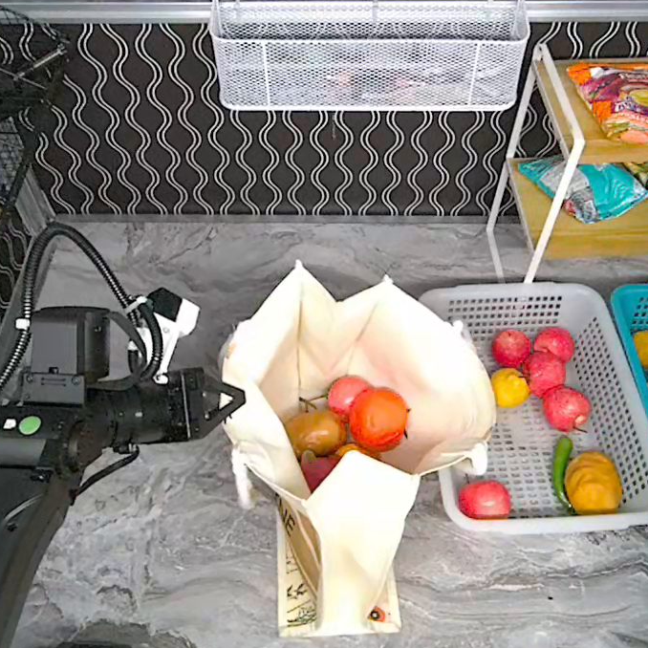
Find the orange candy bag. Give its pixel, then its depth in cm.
(638, 103), 83.2 cm
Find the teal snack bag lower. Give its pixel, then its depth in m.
(587, 193), 1.010 m
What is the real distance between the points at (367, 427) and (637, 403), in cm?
34.0
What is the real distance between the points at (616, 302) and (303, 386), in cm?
45.1
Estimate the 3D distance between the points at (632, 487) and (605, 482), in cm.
3.1
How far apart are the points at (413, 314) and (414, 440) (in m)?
0.185
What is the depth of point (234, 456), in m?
0.678
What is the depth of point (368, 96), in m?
0.922
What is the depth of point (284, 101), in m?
0.930
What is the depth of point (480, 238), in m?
1.208
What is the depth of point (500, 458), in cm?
94.7
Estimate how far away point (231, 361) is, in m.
0.759
